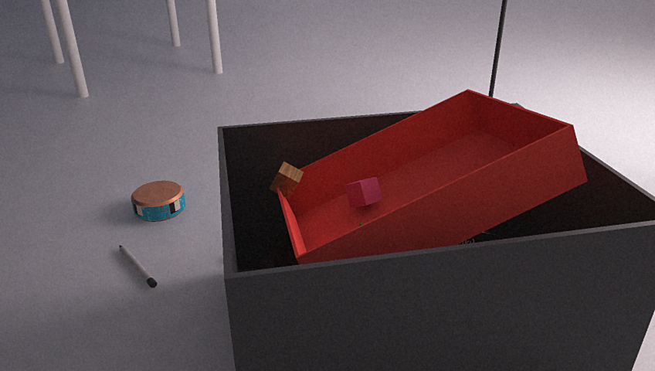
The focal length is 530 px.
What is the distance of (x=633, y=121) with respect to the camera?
123.7 cm

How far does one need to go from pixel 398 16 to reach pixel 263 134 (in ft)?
5.856

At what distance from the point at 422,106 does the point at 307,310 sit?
38.81 inches

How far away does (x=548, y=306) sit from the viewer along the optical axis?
48.2 centimetres

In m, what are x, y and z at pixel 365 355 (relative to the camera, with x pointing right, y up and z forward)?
(0.033, -0.148, 0.466)

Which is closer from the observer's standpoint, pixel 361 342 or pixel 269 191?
pixel 361 342

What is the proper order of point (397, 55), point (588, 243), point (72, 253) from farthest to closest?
1. point (397, 55)
2. point (72, 253)
3. point (588, 243)

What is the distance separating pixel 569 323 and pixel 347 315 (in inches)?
8.65

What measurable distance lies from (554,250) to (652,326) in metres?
0.318

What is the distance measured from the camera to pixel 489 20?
2.202 meters

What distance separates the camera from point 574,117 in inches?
49.79

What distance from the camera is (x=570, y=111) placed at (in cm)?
129.5

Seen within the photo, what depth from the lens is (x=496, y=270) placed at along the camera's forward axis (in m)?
0.448

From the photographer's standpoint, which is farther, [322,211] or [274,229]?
[274,229]

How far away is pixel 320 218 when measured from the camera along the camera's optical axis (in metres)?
0.653

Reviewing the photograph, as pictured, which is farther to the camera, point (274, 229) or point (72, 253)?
point (72, 253)

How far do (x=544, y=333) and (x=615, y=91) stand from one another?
1.150 metres

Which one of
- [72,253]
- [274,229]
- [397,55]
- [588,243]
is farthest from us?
[397,55]

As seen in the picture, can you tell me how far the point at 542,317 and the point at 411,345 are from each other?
125 millimetres

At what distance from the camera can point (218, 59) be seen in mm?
1559

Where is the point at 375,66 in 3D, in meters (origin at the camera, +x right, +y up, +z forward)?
(0.145, 0.363, 1.634)

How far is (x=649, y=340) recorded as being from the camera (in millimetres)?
638

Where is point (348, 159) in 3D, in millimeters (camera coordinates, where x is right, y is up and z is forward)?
(27, 33, 676)
